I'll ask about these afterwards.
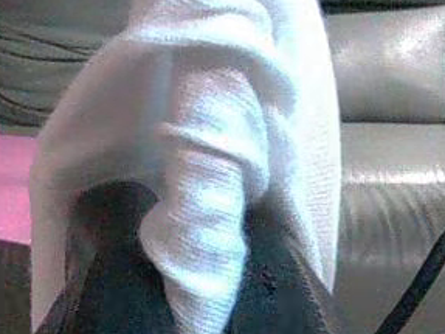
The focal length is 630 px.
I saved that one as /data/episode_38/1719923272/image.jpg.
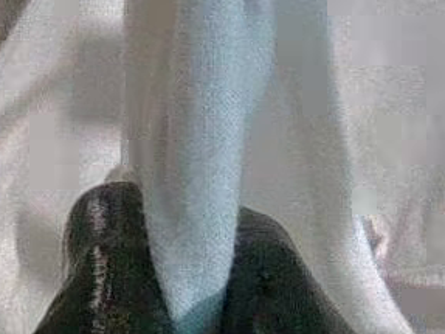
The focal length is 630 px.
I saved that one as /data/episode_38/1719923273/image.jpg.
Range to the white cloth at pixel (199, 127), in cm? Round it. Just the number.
7
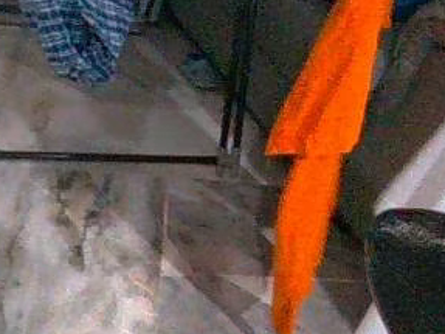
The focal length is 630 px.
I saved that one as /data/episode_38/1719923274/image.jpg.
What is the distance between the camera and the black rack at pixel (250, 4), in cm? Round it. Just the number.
130
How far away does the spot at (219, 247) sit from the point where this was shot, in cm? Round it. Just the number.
119
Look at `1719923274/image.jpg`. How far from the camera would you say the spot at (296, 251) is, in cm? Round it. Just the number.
89
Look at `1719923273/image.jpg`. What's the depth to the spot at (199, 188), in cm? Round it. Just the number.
7
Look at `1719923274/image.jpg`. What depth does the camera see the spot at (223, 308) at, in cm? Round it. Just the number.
107
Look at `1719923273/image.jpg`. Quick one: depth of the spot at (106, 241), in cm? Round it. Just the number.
7
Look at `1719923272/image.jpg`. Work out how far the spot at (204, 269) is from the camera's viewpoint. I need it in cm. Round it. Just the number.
6
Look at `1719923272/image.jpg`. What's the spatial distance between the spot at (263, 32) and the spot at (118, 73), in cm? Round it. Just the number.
2
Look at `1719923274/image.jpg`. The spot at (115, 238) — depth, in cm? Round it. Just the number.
112
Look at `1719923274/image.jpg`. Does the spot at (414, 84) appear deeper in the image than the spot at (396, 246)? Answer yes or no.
yes
